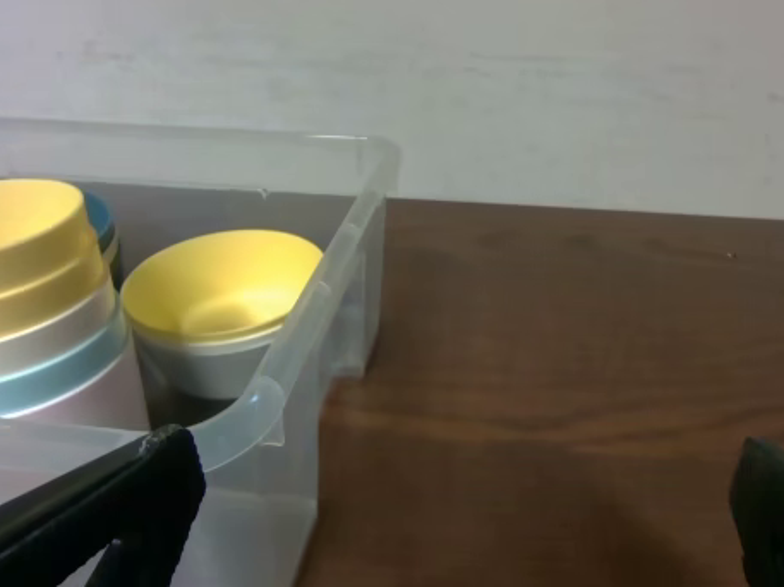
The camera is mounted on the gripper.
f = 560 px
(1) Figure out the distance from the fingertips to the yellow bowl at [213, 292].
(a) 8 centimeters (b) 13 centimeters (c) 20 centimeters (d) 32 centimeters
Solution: d
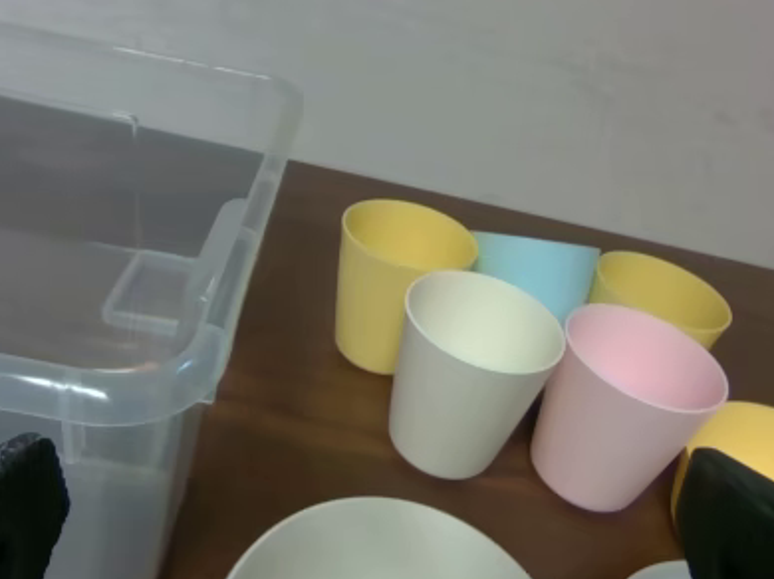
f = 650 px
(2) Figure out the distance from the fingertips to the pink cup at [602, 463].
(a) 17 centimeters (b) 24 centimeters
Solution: b
